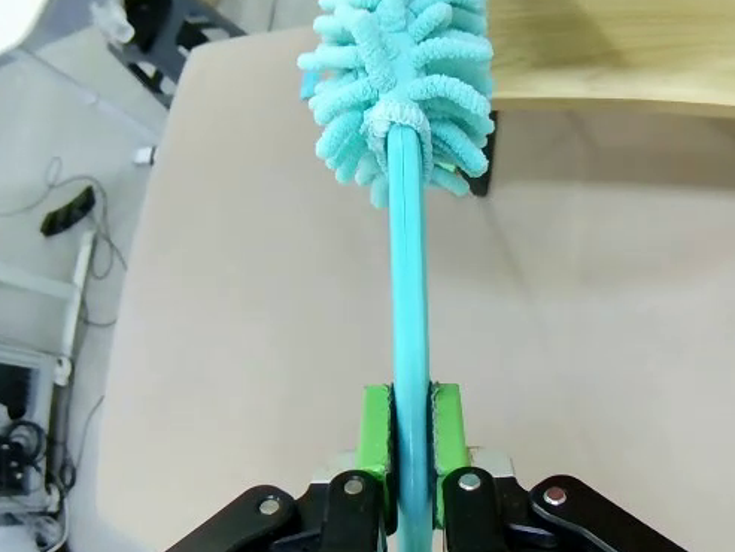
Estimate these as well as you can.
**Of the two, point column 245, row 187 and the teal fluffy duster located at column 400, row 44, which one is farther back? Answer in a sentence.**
Of point column 245, row 187 and the teal fluffy duster located at column 400, row 44, the one farther from the camera is point column 245, row 187.

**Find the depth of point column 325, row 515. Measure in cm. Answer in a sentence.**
Point column 325, row 515 sits 9.8 centimetres from the camera.

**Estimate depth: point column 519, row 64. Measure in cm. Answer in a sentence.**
Looking through the camera, point column 519, row 64 is about 29.0 centimetres away.

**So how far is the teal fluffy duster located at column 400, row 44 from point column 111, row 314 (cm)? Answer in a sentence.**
The distance separating the teal fluffy duster located at column 400, row 44 and point column 111, row 314 is roughly 191.2 centimetres.

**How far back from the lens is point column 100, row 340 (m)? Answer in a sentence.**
Point column 100, row 340 lies at roughly 1.803 metres from the camera.

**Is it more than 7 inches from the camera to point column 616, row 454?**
yes

